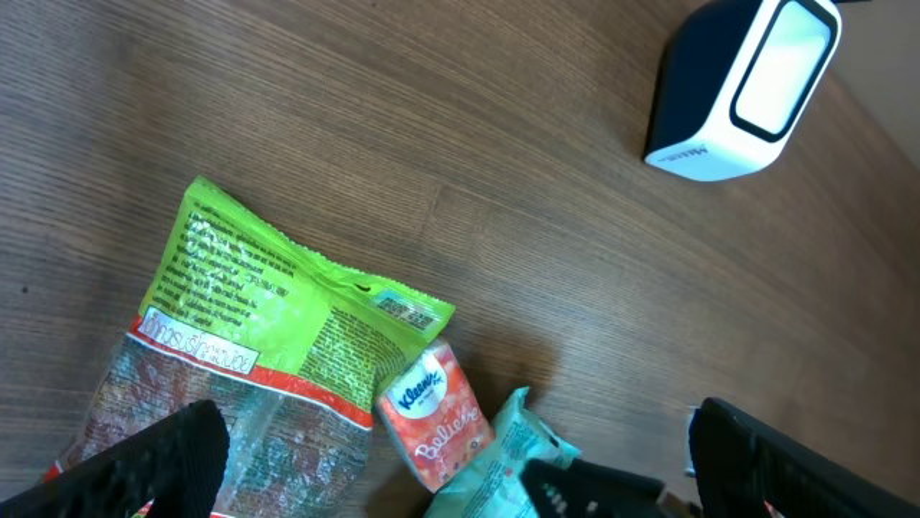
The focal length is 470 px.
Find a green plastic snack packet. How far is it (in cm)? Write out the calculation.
Location: (276, 333)
Opposite edges: (133, 325), (368, 443)
Span in the image = √((368 - 133)² + (443 - 325)²) = 263 px
Actual span ≈ 11.8 cm
Distance from the camera = focal length · actual span / span in the image = 470 · 11.8 / 263 = 21.1 cm
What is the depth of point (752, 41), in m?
0.292
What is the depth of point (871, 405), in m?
0.607
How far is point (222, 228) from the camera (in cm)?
20.0
